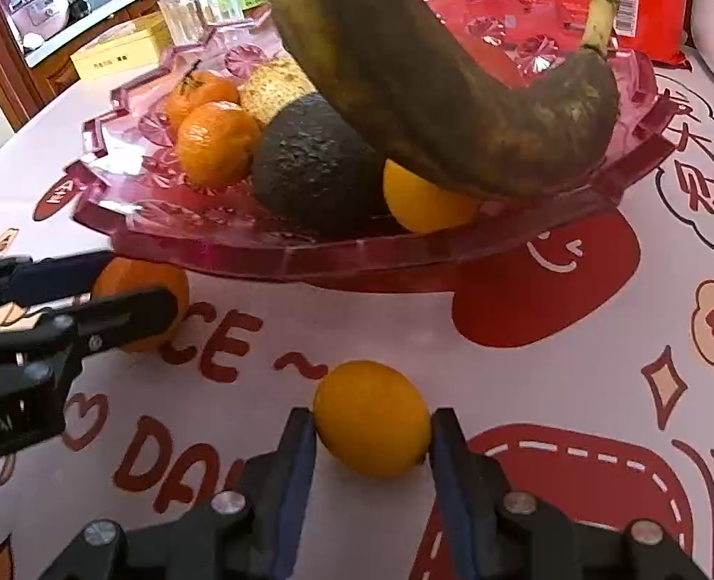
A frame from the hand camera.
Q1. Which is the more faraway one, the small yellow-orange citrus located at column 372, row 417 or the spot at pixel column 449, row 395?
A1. That's the spot at pixel column 449, row 395.

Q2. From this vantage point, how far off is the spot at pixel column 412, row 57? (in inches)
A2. Close to 2.9 inches.

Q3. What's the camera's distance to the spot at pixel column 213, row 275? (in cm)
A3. Its depth is about 10.5 centimetres.

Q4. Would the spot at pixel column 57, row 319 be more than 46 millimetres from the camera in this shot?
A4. Yes.

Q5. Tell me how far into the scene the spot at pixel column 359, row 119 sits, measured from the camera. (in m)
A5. Approximately 0.083 metres.

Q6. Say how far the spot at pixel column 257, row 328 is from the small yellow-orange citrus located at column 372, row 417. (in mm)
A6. About 82 millimetres.

